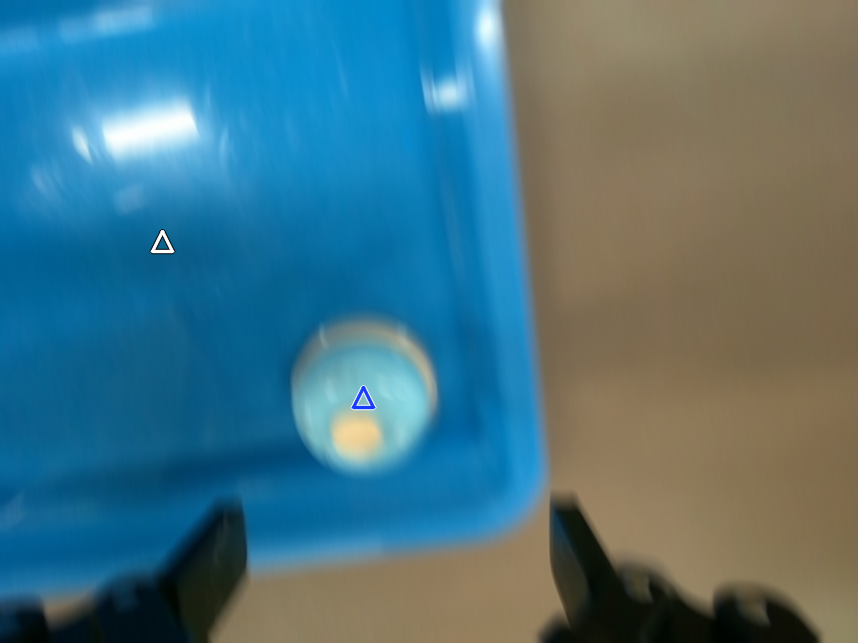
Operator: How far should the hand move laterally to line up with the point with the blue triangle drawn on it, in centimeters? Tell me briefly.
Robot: It's 1.6 centimeters left.
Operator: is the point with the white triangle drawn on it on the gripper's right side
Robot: No.
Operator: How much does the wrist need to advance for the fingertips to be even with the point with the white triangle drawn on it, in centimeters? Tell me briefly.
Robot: 7.3 centimeters more.
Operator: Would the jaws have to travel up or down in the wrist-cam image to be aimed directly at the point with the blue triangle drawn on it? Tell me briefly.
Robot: In the picture, up.
